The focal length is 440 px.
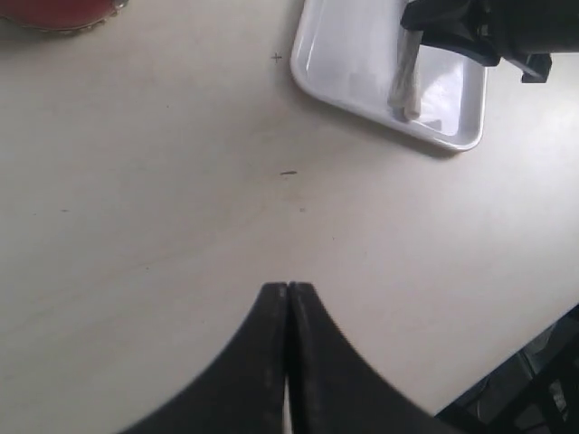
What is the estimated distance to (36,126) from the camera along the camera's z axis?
309 millimetres

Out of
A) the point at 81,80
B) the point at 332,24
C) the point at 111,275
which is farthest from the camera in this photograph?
the point at 332,24

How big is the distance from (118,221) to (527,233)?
0.356 meters

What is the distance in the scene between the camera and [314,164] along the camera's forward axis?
0.367 metres

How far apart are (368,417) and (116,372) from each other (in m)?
0.263

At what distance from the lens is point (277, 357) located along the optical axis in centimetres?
8.1

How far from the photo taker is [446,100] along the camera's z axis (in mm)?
427

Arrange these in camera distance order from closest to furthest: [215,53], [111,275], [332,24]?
[111,275], [215,53], [332,24]

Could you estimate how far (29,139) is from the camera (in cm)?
30.5

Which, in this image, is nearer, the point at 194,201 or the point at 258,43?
the point at 194,201

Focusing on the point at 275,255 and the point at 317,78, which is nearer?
the point at 275,255

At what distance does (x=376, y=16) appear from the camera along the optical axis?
431mm

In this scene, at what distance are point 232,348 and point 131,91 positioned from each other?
29.6cm

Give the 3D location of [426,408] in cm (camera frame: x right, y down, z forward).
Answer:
(10.5, 16.0, 34.0)

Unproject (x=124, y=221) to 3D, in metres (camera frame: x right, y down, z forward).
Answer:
(-0.113, 0.017, 0.309)

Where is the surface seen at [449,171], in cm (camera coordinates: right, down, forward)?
(14.7, -2.3, 40.8)

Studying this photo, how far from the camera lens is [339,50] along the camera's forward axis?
0.407 meters

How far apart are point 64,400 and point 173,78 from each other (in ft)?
0.769

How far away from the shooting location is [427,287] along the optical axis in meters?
0.369

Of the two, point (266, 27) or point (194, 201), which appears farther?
point (266, 27)

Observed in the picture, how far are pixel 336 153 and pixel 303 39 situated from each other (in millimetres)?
109

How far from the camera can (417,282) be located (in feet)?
1.203

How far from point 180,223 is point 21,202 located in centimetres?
10.1
